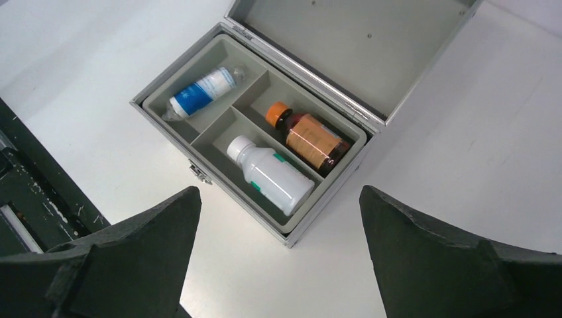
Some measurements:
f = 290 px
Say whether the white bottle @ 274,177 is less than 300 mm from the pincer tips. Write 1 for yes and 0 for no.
1
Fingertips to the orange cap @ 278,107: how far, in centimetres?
19.7
